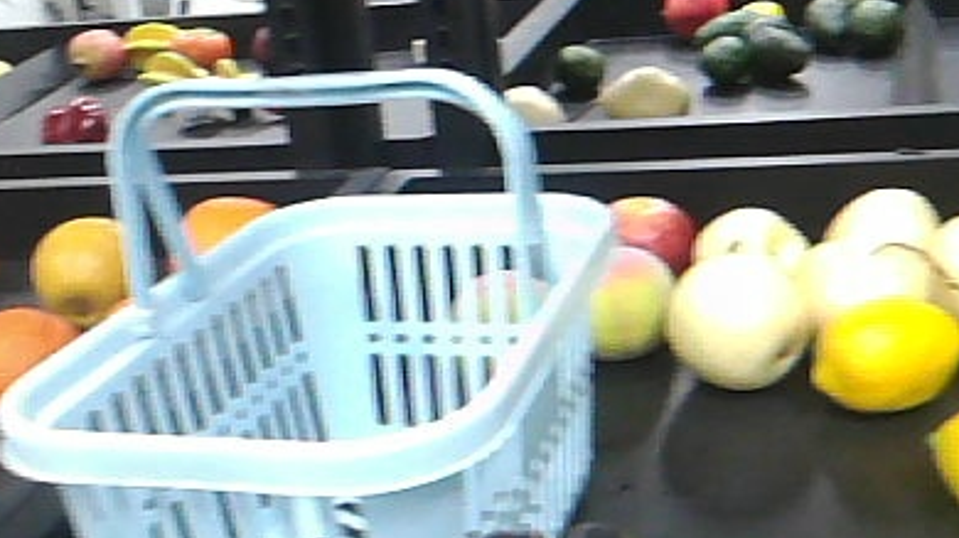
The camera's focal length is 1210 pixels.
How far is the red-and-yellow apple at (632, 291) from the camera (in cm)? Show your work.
Physical size ≈ 7.5 cm
Edges: (619, 360), (640, 249)
Size in pixels = √((640 − 619)² + (360 − 249)²) = 113 px
Depth = focal length × physical size ÷ size in pixels = 1210 × 7.5 ÷ 113 = 80.3 cm
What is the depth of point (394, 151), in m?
1.097
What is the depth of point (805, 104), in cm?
132.1
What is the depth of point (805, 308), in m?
0.732
